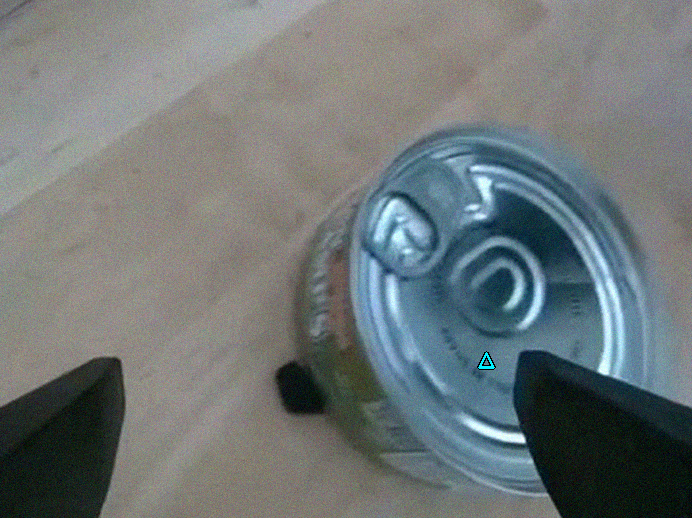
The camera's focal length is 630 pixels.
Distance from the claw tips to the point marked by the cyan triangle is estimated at 4.6 centimeters.
